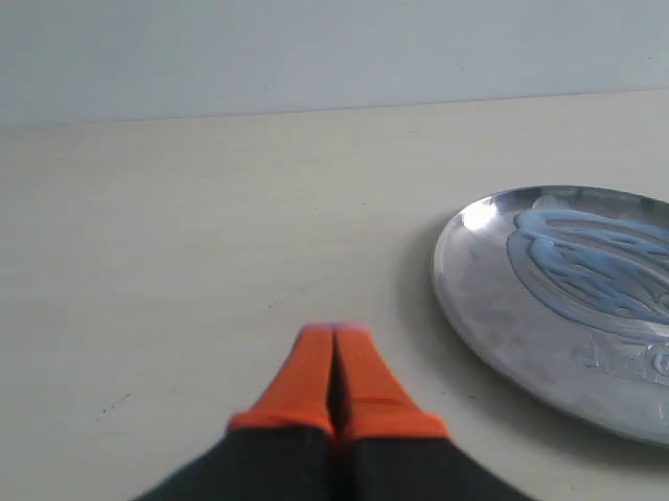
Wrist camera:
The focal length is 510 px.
Give the 3D distance separating the surface at (387, 359) and the surface at (591, 208). Measure in millimeters. Number only. 241
Give the 3D distance separating the surface at (63, 396) and the surface at (316, 427). Measure in millimeters. Number only. 286
Give the 3D distance separating the surface at (69, 292) and the surface at (365, 123). Measure in millimeters. Number only. 366
